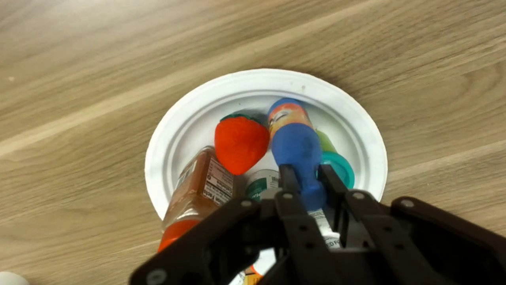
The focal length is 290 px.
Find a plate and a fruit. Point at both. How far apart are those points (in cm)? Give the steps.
Plate: pixel (261, 80), depth ~ 21.9 cm
Fruit: pixel (241, 144), depth ~ 22.0 cm
Gap across the image ~ 5.0 cm
Depth gap = 22.0 - 21.9 = 0.1 cm
Distance = sqrt(gap across the image**2 + depth gap**2) = sqrt(5.0**2 + 0.1**2) = 5.0 cm
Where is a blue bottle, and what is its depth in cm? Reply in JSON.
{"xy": [297, 147], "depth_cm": 17.5}
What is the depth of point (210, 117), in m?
0.25
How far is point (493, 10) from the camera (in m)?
0.21
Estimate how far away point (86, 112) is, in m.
0.26
